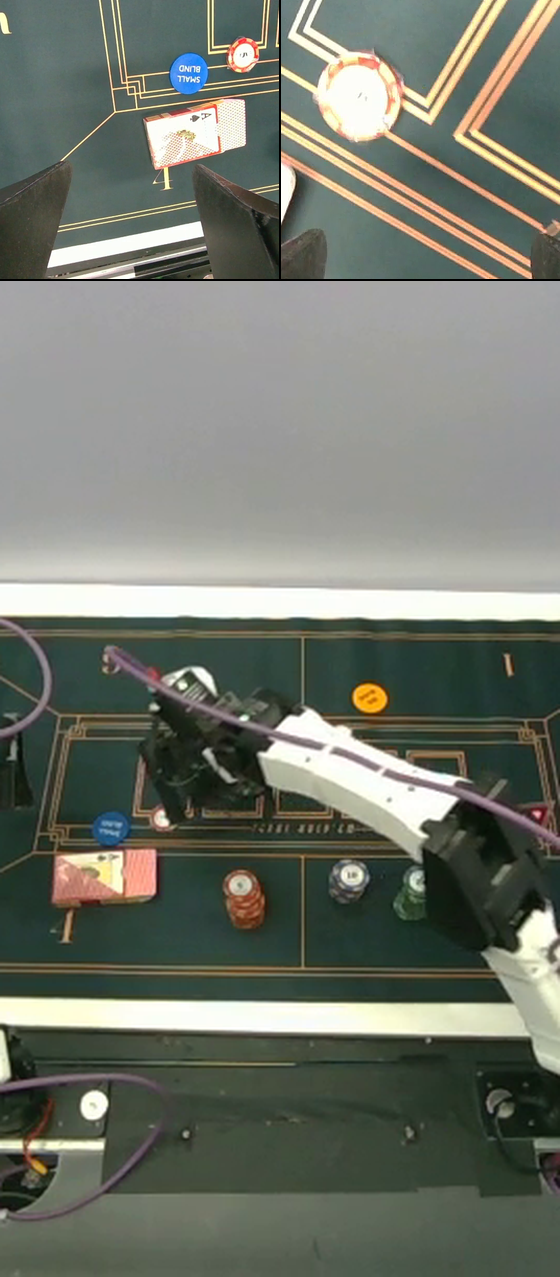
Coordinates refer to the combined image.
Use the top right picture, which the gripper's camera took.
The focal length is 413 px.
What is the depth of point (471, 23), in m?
0.18
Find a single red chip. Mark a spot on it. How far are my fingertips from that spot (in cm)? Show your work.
Where the fingertips would meet: pixel (428, 239), depth: about 14.9 cm
Single red chip: pixel (360, 95), depth: about 19.2 cm
Forward = object depth - fingertip depth = 19.2 - 14.9 = 4.3 cm
Right of the fingertips: about -3.3 cm
Down from the fingertips: about -6.2 cm
Distance = sqrt(forward^2 + right^2 + down^2) = sqrt(4.3^2 + (-3.3)^2 + (-6.2)^2) = 8.2 cm
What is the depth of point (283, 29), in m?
0.19
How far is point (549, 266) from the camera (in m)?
0.13
